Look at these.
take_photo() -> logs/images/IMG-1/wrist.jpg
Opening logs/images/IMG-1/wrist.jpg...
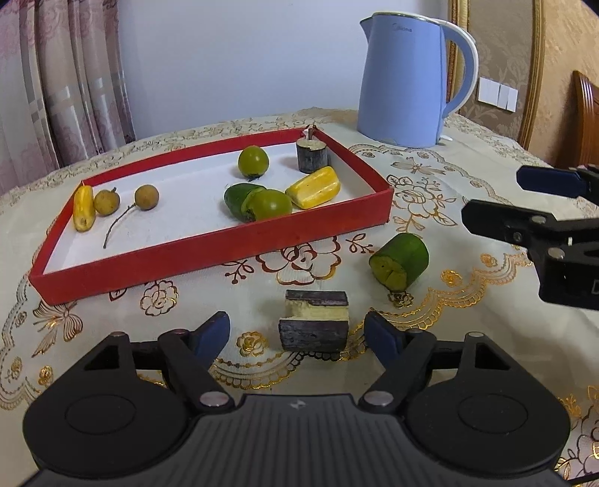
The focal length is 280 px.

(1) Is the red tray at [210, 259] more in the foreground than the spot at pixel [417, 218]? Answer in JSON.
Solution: {"result": true}
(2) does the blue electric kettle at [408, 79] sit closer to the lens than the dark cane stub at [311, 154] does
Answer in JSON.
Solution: {"result": false}
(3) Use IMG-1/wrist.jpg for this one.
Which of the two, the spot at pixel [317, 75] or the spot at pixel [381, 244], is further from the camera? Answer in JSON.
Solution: {"result": "spot at pixel [317, 75]"}
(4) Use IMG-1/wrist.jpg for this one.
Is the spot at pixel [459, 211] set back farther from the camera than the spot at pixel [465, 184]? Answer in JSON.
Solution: {"result": false}
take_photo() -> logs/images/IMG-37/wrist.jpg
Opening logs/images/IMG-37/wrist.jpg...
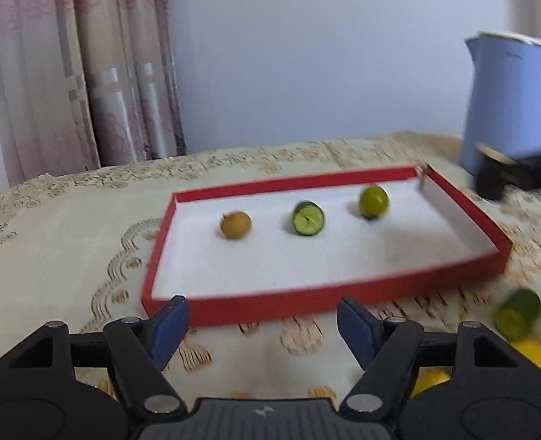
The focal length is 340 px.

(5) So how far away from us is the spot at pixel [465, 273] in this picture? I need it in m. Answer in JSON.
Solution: {"result_m": 0.252}
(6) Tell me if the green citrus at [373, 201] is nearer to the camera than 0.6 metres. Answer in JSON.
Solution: {"result": true}
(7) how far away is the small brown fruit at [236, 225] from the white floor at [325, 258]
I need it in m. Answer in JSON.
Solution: {"result_m": 0.093}
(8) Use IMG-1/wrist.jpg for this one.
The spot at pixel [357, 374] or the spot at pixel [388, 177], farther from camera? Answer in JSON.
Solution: {"result": "spot at pixel [388, 177]"}
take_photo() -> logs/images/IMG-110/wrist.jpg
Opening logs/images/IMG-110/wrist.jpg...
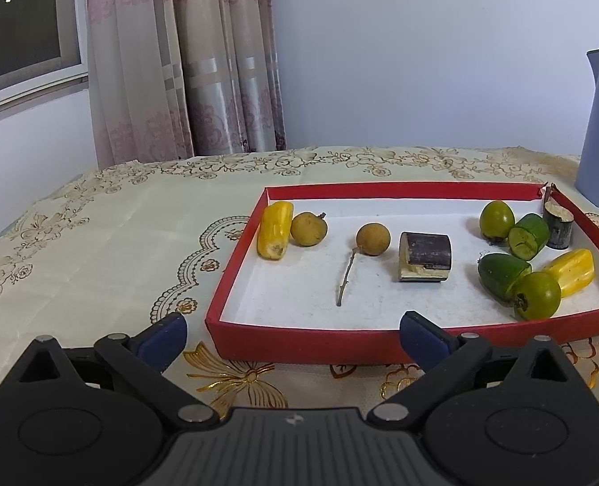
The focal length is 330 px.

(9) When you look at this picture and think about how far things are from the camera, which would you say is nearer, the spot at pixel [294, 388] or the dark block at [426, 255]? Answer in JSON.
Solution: {"result": "spot at pixel [294, 388]"}
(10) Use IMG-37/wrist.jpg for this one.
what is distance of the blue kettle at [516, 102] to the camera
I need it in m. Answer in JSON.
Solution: {"result_m": 0.384}
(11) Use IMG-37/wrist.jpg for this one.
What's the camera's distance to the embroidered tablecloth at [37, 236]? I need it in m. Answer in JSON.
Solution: {"result_m": 0.387}
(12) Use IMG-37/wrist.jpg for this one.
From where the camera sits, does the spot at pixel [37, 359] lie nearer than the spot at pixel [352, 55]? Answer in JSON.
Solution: {"result": true}
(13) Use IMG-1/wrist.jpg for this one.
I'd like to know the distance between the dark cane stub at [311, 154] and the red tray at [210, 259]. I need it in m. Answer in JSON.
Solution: {"result_m": 0.170}
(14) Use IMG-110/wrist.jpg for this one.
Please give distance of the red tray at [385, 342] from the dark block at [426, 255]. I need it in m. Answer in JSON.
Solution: {"result_m": 0.079}
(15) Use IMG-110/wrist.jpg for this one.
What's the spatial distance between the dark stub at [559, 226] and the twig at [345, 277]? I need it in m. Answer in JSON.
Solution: {"result_m": 0.208}
